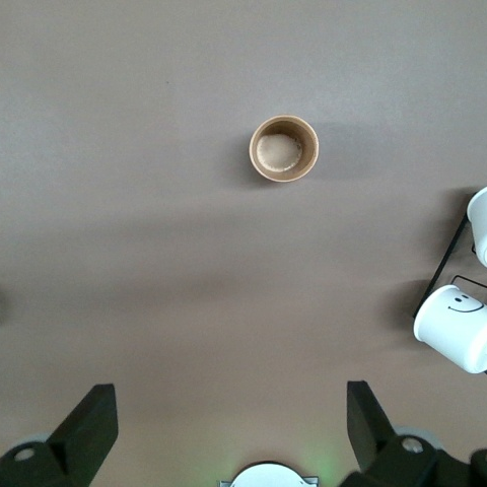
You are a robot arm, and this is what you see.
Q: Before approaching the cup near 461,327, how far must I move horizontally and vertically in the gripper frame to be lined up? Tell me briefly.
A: Move the gripper 26.8 centimeters right and 8.1 centimeters down.
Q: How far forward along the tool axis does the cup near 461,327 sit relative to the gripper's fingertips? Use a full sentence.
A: The remaining forward travel before the fingers are even with the cup near 461,327 is 31.8 centimeters.
